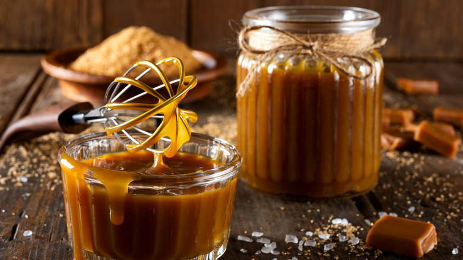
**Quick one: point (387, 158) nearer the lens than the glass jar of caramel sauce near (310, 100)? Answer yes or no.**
No

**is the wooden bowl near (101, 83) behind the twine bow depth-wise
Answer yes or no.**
Yes

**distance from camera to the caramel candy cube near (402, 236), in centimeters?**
~36.8 cm

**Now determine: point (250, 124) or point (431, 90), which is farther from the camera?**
Point (431, 90)

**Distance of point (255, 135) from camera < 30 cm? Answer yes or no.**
No

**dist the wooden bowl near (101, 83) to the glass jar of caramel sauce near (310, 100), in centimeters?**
~18.5 cm

